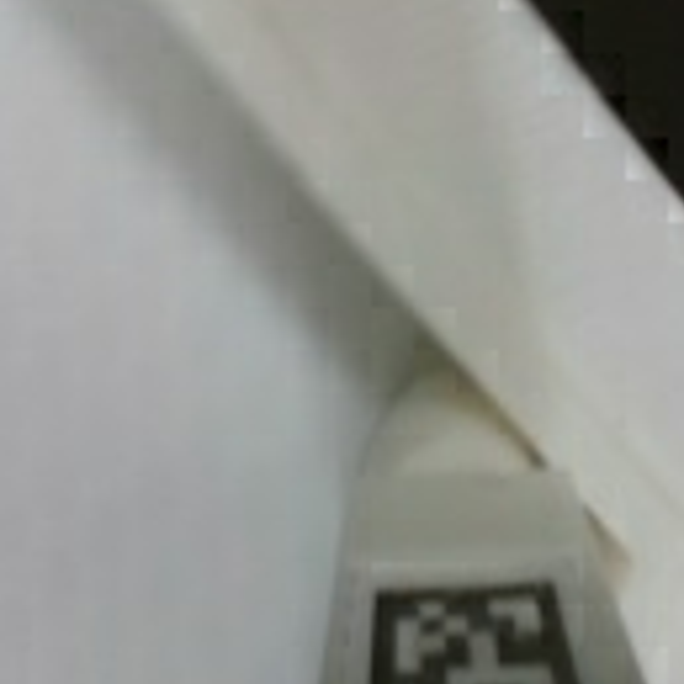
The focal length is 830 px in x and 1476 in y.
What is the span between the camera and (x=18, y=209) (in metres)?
0.149

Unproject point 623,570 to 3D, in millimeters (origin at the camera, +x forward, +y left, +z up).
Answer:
(121, -42, -19)

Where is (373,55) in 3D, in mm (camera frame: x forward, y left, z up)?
(116, -4, 22)

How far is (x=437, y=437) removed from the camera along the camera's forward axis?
0.127m

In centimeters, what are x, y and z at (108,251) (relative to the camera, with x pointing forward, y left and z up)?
(14.8, 3.9, 0.8)

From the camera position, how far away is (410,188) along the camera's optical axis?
117mm

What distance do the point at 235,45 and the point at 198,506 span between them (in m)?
0.054

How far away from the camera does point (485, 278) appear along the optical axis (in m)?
0.118

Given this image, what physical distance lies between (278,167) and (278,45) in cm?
2.8

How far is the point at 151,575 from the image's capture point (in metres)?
0.154

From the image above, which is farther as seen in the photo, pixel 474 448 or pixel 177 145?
pixel 177 145

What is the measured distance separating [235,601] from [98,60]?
0.057 meters

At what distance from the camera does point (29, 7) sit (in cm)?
14.5

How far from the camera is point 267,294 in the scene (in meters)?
0.147

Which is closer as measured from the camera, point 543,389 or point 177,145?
point 543,389

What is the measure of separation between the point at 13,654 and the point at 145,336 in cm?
4.2

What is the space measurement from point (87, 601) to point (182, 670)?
0.72 inches

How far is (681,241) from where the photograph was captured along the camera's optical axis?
11.4 centimetres

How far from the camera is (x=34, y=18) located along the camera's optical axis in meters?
0.145

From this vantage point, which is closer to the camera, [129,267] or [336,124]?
[336,124]

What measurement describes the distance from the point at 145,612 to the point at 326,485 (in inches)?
1.40
